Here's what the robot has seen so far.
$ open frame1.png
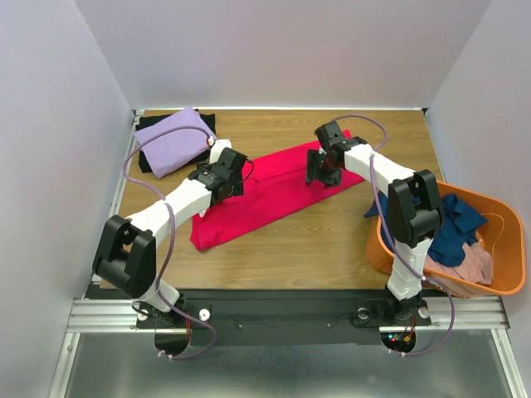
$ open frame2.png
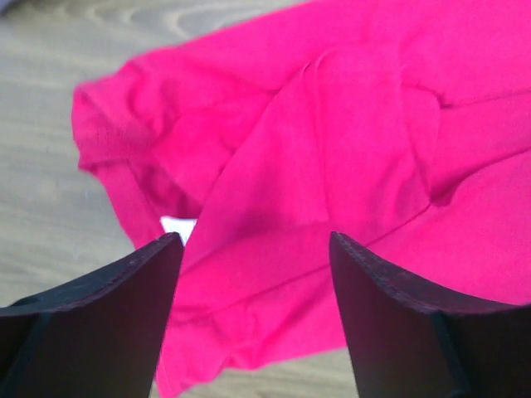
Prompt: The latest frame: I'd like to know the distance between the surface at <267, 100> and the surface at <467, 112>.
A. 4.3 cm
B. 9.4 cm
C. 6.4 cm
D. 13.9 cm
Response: D.

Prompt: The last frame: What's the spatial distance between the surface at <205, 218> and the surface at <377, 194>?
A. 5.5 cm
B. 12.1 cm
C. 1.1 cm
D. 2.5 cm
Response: B.

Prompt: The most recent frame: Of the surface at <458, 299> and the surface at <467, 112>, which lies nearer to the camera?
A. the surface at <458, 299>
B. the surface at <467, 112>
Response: A.

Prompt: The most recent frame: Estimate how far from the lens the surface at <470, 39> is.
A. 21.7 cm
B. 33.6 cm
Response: A.

